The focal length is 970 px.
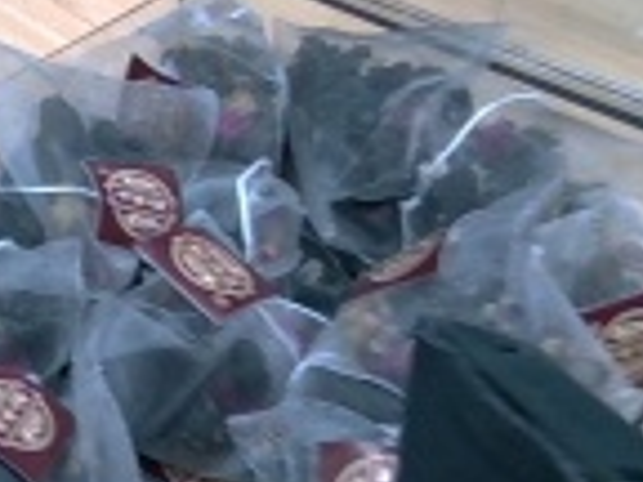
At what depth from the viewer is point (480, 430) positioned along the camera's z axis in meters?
0.091

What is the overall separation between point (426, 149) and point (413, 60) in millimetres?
19

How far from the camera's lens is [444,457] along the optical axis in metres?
0.097

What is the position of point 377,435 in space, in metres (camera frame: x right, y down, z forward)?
(0.008, 0.030, 0.153)

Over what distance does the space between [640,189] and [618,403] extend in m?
0.049

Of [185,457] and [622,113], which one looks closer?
[185,457]

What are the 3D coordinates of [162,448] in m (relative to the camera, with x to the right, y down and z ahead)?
(-0.027, 0.036, 0.163)

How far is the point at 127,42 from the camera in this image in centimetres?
21.6

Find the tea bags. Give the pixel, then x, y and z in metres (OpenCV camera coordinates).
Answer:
(203,377), at (-0.020, 0.022, 0.160)

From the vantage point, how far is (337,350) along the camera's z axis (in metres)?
0.169

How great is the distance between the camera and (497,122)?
0.688 ft

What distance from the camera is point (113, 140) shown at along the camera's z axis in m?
0.191

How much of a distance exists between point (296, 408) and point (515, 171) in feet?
0.249

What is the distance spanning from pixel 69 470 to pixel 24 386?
2.1cm

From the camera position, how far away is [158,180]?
18.9 cm

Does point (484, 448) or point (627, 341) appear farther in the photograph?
point (627, 341)

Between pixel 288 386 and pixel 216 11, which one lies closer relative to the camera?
pixel 288 386

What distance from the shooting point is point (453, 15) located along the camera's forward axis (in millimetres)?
386
